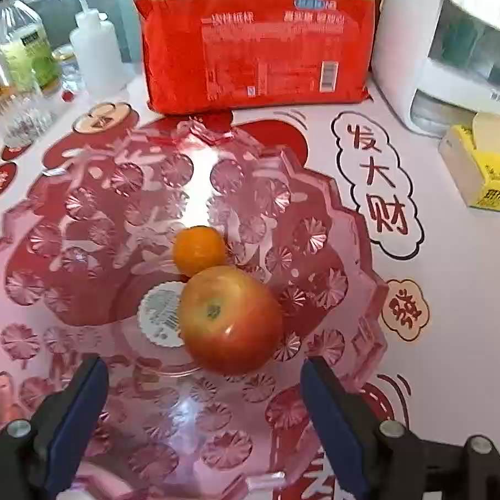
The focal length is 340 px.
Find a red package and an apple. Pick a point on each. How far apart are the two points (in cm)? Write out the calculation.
Red package: pixel (216, 49), depth: about 30.2 cm
Apple: pixel (229, 313), depth: about 19.3 cm
Difference in the image plane: about 26.0 cm
Depth difference = 30.2 - 19.3 = 10.9 cm
Straight-line distance = sqrt(difference in the image plane^2 + depth difference^2) = sqrt(26.0^2 + 10.9^2) = 28.2 cm
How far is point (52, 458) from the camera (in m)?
0.062
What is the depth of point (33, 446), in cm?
6.5
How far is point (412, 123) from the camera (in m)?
0.341
